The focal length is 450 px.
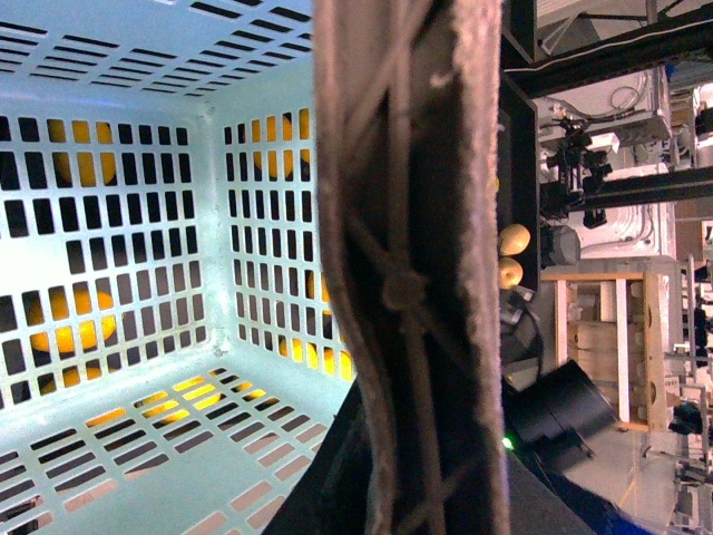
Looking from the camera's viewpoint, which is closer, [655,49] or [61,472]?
[61,472]

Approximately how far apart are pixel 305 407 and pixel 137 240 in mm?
169

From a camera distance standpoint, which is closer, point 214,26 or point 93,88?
point 214,26

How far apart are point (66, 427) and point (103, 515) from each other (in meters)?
0.09

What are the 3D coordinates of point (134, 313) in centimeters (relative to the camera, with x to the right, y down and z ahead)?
(-16.1, 2.9, 32.1)

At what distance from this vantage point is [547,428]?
335 millimetres

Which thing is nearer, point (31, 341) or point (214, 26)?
point (214, 26)

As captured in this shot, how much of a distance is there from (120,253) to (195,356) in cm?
10.3

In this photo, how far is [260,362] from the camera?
35.7cm

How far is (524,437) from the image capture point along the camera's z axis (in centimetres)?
34.0

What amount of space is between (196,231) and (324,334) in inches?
5.16

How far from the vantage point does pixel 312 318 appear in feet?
1.03

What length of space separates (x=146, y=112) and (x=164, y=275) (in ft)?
0.38

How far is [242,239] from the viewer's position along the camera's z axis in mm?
344

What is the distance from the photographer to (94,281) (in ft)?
0.97

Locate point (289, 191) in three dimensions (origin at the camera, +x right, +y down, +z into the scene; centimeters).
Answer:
(-4.6, -5.6, 30.5)

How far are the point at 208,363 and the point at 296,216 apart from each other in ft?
0.50

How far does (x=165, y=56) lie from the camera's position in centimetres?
22.6

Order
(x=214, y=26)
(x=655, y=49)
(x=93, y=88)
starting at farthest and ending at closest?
(x=655, y=49) > (x=93, y=88) > (x=214, y=26)

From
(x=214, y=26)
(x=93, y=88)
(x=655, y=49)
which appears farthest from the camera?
(x=655, y=49)

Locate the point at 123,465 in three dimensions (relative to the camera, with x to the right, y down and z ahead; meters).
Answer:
(-0.139, 0.114, 0.262)

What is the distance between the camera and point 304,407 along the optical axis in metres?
0.31

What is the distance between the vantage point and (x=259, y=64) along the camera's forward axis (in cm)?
25.0
